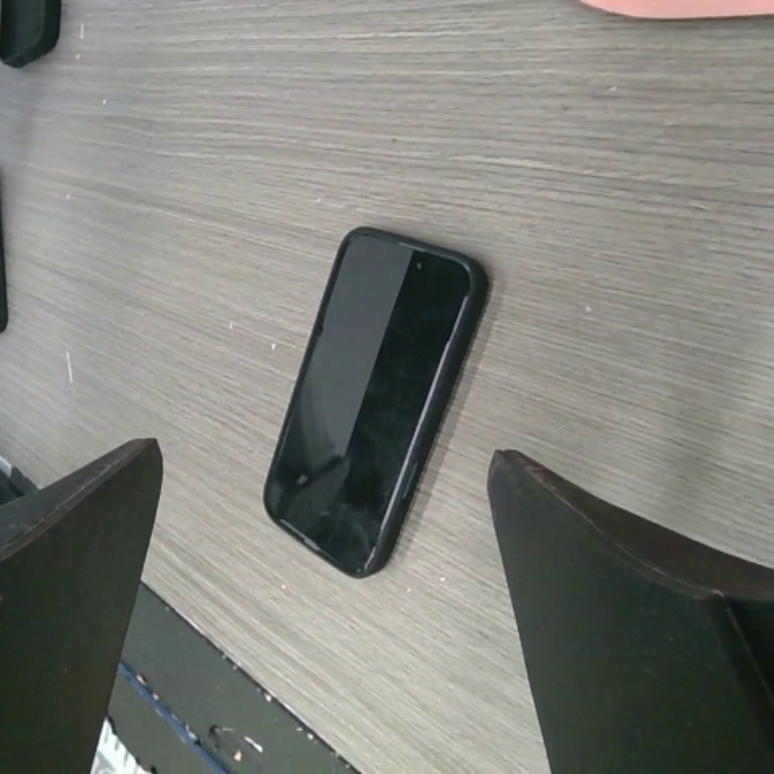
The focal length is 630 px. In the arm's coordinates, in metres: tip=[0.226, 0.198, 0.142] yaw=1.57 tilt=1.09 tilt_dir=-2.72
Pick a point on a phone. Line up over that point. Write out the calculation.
Phone: at (376, 400)
Where the gripper would land: (524, 451)
Error right in the picture ~ -0.062 m
Error up in the picture ~ 0.022 m
Picture right, in the arm's axes = (cos(yaw), sin(yaw)) = (cos(1.57), sin(1.57)) = (0.001, 1.000)
Picture up, in the arm's axes = (-sin(yaw), cos(yaw)) = (-1.000, 0.001)
Move = error right * picture right + error up * picture up = -0.062 * (0.001, 1.000) + 0.022 * (-1.000, 0.001) = (-0.022, -0.062) m
Goal = tip + move = (0.226, 0.198) + (-0.022, -0.062) = (0.204, 0.136) m
Length of the move = sqrt((-0.022)**2 + (-0.062)**2) = 0.066 m
Lined up already (within 0.02 m)? 0.066 >= 0.02, so no
